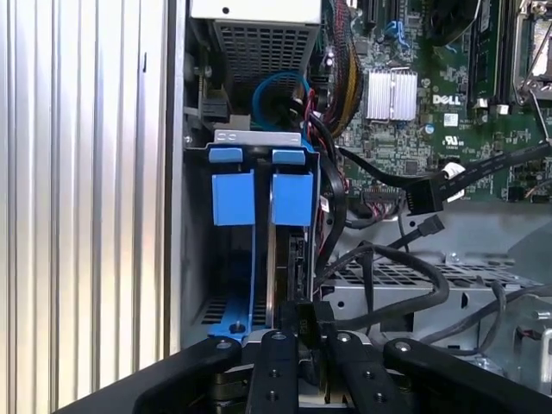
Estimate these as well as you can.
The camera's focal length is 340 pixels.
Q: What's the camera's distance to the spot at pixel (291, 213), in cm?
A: 17
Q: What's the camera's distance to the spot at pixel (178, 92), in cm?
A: 16
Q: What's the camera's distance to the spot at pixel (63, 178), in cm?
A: 32
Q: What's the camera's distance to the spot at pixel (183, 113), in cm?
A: 16
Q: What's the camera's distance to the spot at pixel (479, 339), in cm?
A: 24
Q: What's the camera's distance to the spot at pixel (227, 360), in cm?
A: 11
